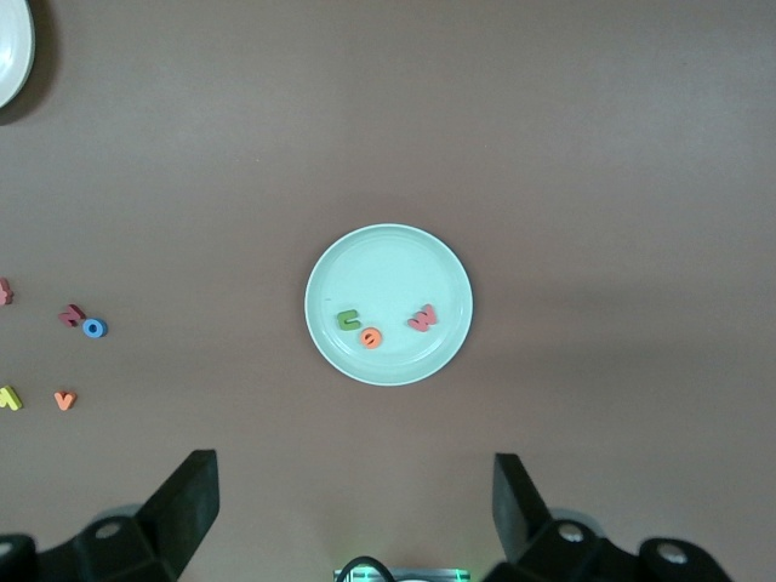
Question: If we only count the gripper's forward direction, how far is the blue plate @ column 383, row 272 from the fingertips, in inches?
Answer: Something like 16 in.

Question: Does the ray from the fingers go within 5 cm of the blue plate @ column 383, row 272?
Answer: Yes

